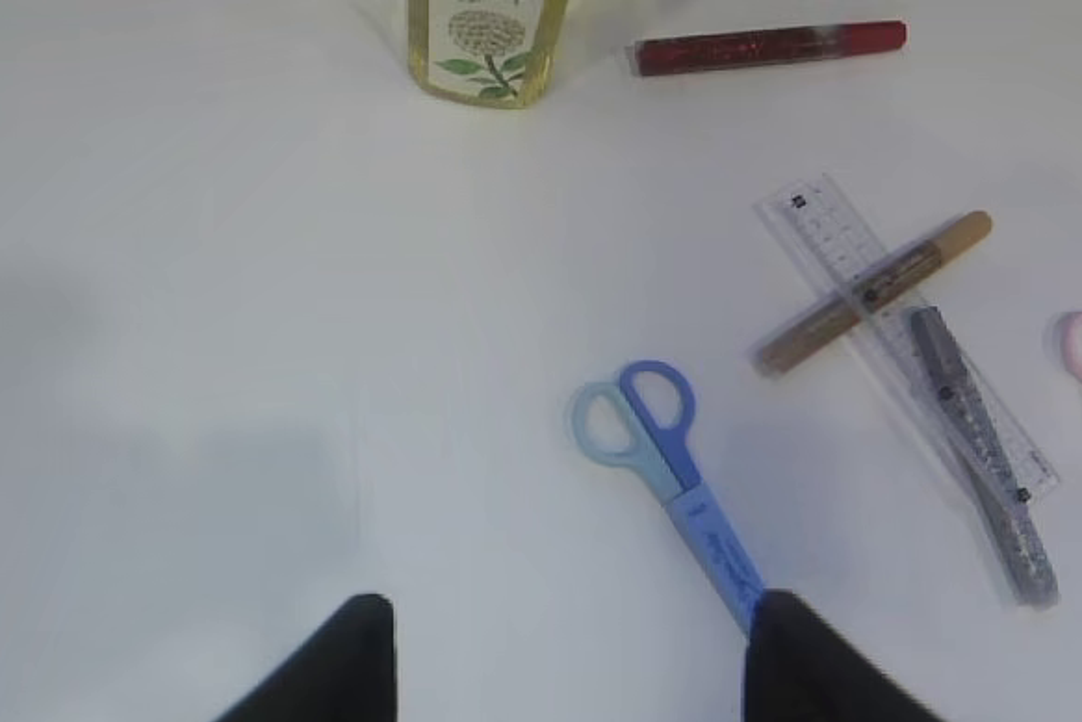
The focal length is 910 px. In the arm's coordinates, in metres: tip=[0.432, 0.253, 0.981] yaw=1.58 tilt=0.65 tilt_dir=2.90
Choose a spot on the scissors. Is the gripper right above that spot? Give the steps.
Scissors: pixel (656, 455)
Where the gripper would land: (449, 655)
Offset right in the picture ~ 0.077 m
Offset up in the picture ~ 0.075 m
Picture right, in the arm's axes = (cos(yaw), sin(yaw)) = (cos(1.58), sin(1.58)) = (-0.009, 1.000)
Picture up, in the arm's axes = (-sin(yaw), cos(yaw)) = (-1.000, -0.009)
Move = offset right * picture right + offset up * picture up = 0.077 * (-0.009, 1.000) + 0.075 * (-1.000, -0.009) = (-0.076, 0.076) m
Target = tip + move = (0.432, 0.253) + (-0.076, 0.076) = (0.356, 0.329) m
Distance to move = sqrt((-0.076)**2 + 0.076**2) = 0.107 m
Lined up (within 0.02 m)? 0.107 >= 0.02, so no
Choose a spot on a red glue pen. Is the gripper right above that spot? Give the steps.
Red glue pen: pixel (828, 41)
Where the gripper would land: (449, 655)
Offset right in the picture ~ 0.163 m
Offset up in the picture ~ 0.272 m
Picture right, in the arm's axes = (cos(yaw), sin(yaw)) = (cos(1.58), sin(1.58)) = (-0.009, 1.000)
Picture up, in the arm's axes = (-sin(yaw), cos(yaw)) = (-1.000, -0.009)
Move = offset right * picture right + offset up * picture up = 0.163 * (-0.009, 1.000) + 0.272 * (-1.000, -0.009) = (-0.273, 0.161) m
Target = tip + move = (0.432, 0.253) + (-0.273, 0.161) = (0.159, 0.414) m
Distance to move = sqrt((-0.273)**2 + 0.161**2) = 0.317 m
Lined up (within 0.02 m)? 0.317 >= 0.02, so no
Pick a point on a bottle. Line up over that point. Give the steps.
Bottle: pixel (477, 51)
Where the gripper would land: (449, 655)
Offset right in the picture ~ 0.001 m
Offset up in the picture ~ 0.226 m
Picture right, in the arm's axes = (cos(yaw), sin(yaw)) = (cos(1.58), sin(1.58)) = (-0.009, 1.000)
Picture up, in the arm's axes = (-sin(yaw), cos(yaw)) = (-1.000, -0.009)
Move = offset right * picture right + offset up * picture up = 0.001 * (-0.009, 1.000) + 0.226 * (-1.000, -0.009) = (-0.226, -0.001) m
Target = tip + move = (0.432, 0.253) + (-0.226, -0.001) = (0.206, 0.252) m
Distance to move = sqrt((-0.226)**2 + (-0.001)**2) = 0.226 m
Already lined up (within 0.02 m)? 0.226 >= 0.02, so no
